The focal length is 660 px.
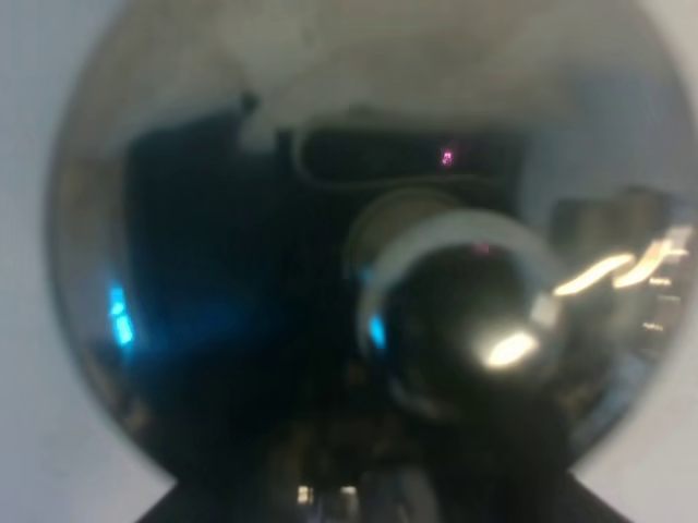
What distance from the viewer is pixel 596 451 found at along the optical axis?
20.0 centimetres

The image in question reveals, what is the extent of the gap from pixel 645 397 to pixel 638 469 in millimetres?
24

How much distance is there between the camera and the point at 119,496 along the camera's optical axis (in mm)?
185

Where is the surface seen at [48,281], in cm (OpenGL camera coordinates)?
(-7.6, -0.4, -16.5)

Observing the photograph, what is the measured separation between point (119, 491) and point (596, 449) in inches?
5.44

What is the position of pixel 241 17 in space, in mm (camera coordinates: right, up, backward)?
(-26, 57, -152)

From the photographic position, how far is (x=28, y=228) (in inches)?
6.33

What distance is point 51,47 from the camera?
15.0 cm

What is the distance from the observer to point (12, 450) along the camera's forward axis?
177mm

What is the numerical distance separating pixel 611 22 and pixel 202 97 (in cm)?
10.0

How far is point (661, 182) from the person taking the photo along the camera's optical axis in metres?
0.175

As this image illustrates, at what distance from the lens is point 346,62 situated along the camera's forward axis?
0.158 m

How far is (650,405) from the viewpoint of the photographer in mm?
198

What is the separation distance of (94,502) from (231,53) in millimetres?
126

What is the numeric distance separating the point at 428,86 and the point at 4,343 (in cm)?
12.4

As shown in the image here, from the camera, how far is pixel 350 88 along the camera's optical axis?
160mm

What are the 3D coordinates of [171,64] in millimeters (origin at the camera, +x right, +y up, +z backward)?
(-42, 47, -154)

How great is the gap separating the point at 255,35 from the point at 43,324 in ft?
0.292
